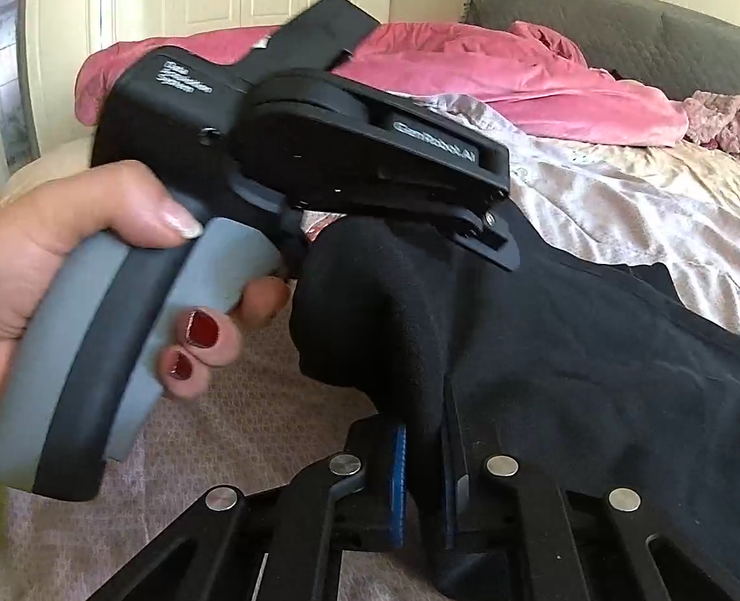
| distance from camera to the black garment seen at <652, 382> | 15.0 cm |
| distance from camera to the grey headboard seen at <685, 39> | 106.8 cm |
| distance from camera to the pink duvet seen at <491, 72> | 68.5 cm |
